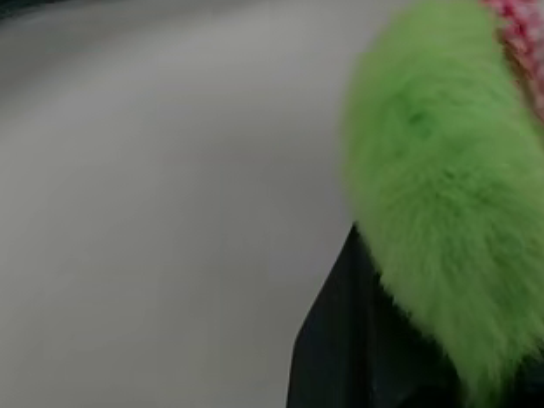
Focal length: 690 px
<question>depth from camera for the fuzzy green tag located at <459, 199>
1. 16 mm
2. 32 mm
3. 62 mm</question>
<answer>3</answer>
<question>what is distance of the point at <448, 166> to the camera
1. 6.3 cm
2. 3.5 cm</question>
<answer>1</answer>
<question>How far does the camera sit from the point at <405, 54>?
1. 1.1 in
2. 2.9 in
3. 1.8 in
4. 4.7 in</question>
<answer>2</answer>
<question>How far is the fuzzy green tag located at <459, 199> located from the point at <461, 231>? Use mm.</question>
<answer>3 mm</answer>
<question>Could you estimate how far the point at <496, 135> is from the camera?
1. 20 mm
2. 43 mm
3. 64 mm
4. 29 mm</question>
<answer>3</answer>
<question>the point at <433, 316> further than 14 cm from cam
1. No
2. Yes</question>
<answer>1</answer>
